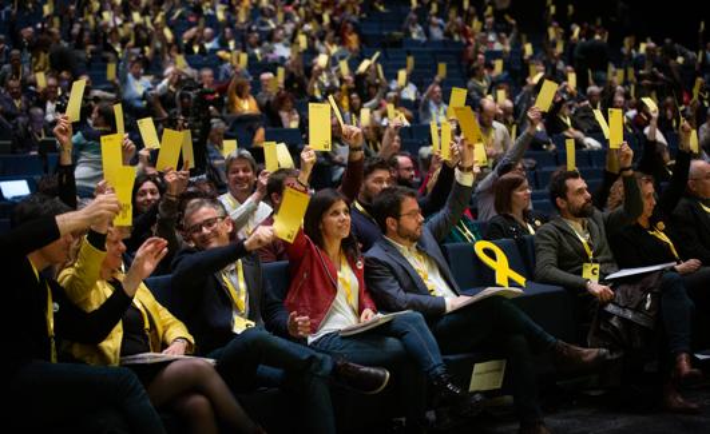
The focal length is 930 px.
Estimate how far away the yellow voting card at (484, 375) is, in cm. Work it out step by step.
Edge pixels: (470, 376), (504, 375)
Real span ≈ 12.6 cm
Span in the image = √((504 - 470)² + (376 - 375)²) = 34 px
Distance = focal length · real span / span in the image = 930 · 12.6 / 34 = 344.6 cm
